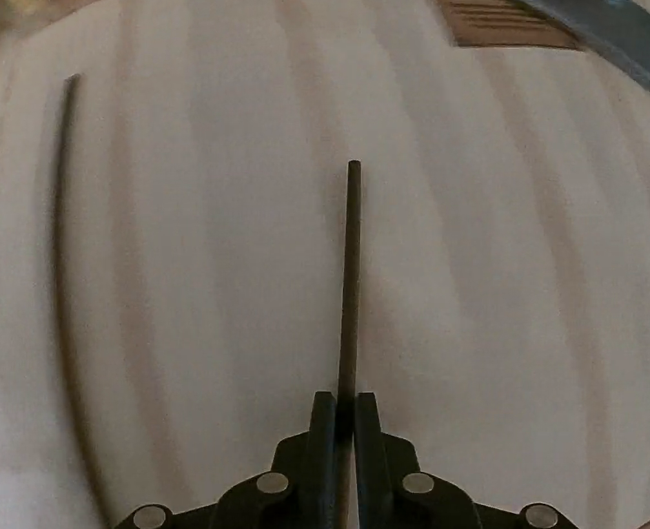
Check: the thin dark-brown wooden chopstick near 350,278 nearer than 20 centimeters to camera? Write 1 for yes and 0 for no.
1
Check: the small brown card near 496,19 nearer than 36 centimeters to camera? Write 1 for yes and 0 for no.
1
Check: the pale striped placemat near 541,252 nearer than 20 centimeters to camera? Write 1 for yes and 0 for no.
1
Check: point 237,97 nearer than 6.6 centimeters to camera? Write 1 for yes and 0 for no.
0
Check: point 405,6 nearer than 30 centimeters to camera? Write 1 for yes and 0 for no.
1
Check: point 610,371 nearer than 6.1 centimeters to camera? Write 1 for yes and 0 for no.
0
